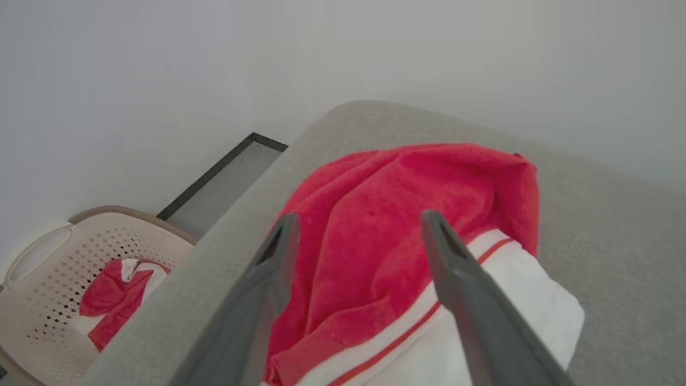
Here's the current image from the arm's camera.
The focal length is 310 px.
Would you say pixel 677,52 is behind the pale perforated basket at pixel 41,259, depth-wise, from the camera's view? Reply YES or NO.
NO
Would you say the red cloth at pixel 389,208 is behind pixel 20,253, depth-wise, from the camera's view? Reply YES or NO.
NO
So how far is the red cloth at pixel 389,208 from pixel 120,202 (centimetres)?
59.5 centimetres
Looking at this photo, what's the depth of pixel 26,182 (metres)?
0.437 metres
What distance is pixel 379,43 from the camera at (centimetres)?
48.8 centimetres
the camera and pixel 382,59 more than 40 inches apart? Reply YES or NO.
NO
